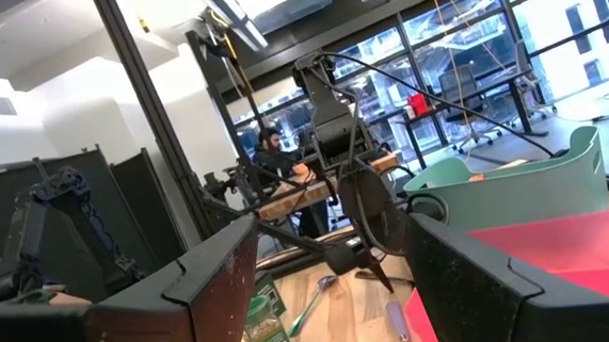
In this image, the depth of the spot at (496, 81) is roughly 157.7 in.
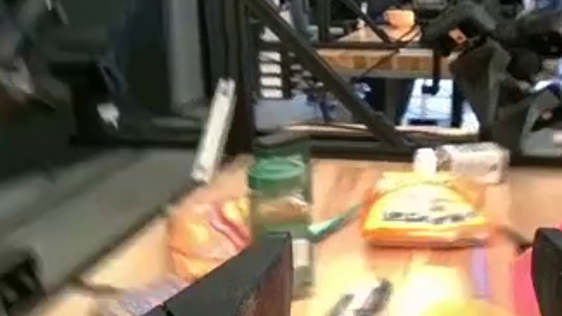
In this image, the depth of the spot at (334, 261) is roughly 20.0 in.
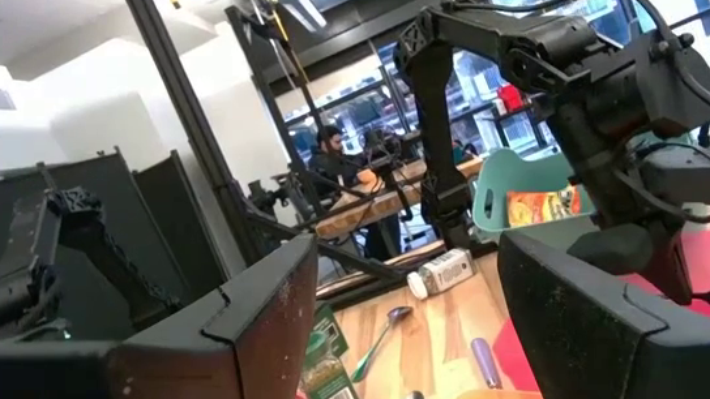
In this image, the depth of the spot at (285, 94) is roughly 129.2 in.
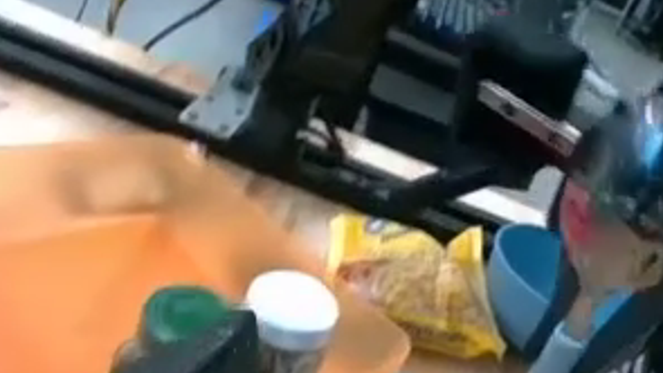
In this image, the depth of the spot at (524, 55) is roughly 10.0 in.
